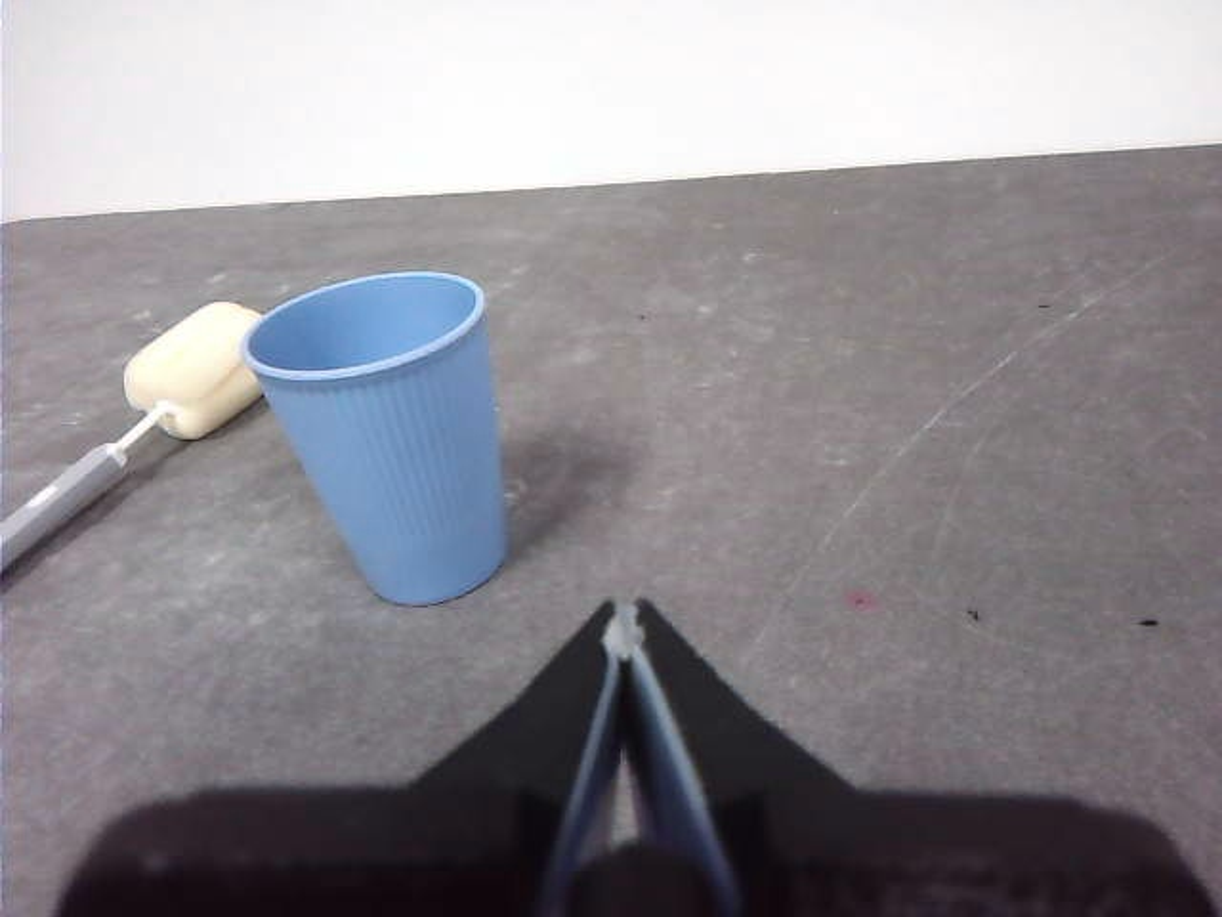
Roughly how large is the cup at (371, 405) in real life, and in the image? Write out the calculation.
Real size ≈ 12.1 cm
Edges: (358, 278), (391, 600)
Size in the image = √((391 − 358)² + (600 − 278)²) = 324 px
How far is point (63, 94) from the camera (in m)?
0.830
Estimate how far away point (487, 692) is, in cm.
28.5
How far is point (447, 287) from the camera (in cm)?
31.6
